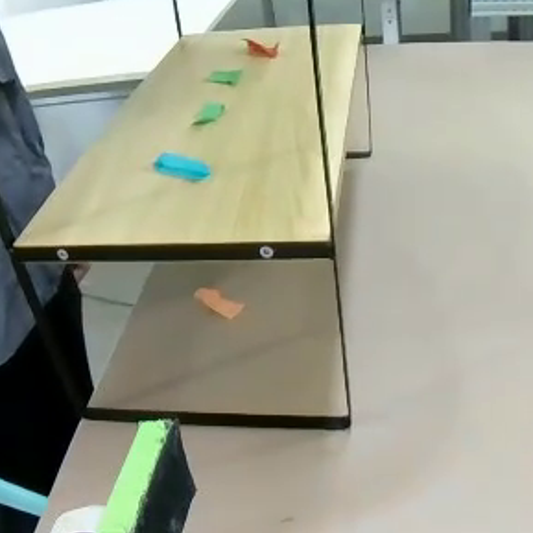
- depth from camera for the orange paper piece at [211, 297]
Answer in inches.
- Roughly 23.0 in from the viewpoint.
